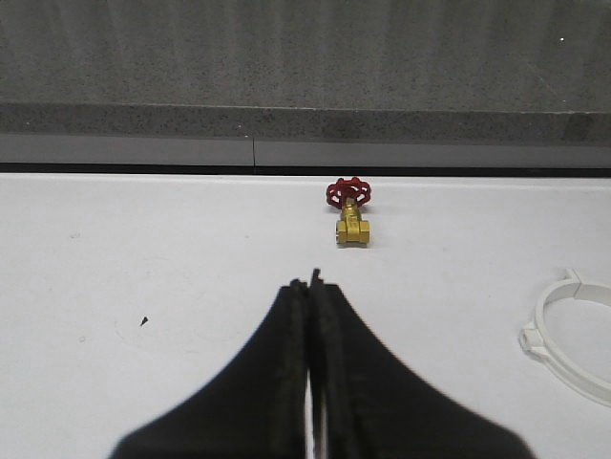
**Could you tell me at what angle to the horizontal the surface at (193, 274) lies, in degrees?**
approximately 0 deg

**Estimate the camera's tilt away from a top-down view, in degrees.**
approximately 48 deg

